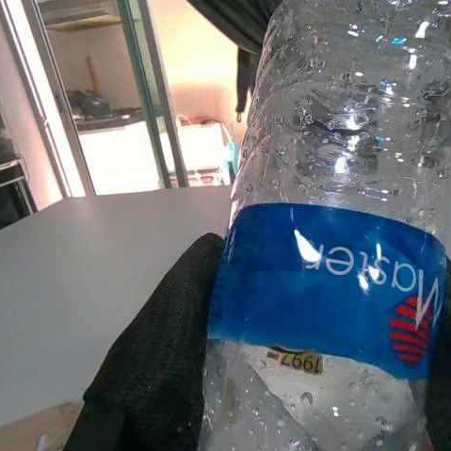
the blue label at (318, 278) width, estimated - 2.4 cm.
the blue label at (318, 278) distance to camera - 6.5 cm.
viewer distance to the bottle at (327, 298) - 6.4 cm.
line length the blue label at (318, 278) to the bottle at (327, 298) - 0.4 cm.
